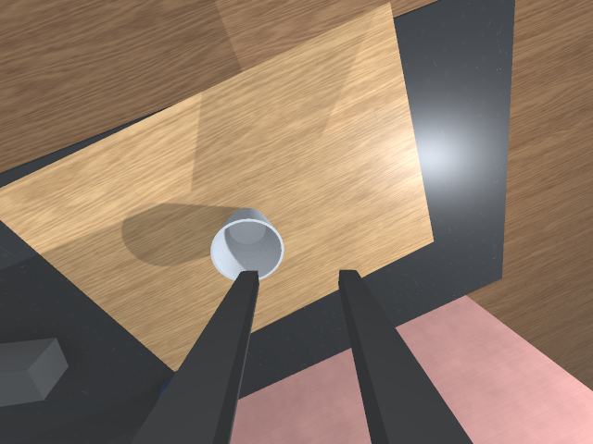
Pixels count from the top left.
What is the depth value of the point at x=552, y=192?
=> 1474 mm from the camera.
What is the distance between the camera and the cup @ x=246, y=245?
=> Looks like 345 mm.
Quick one: depth of the point at x=250, y=206?
=> Roughly 332 mm.
Where along the depth axis is the block @ x=30, y=370, counting from the camera?
=> The camera is 304 mm from the block @ x=30, y=370.
Estimate the camera's range to the point at x=157, y=91.
=> Roughly 865 mm.
Which of the point at x=270, y=383 or the point at x=435, y=129 is the shorter distance from the camera?
=> Going with the point at x=435, y=129.
Measure how far the cup @ x=246, y=245 and the block @ x=30, y=370 are from each other.
=> My estimate is 323 mm.
how far away is the point at x=260, y=178 from the camera in this shot
=> About 319 mm.
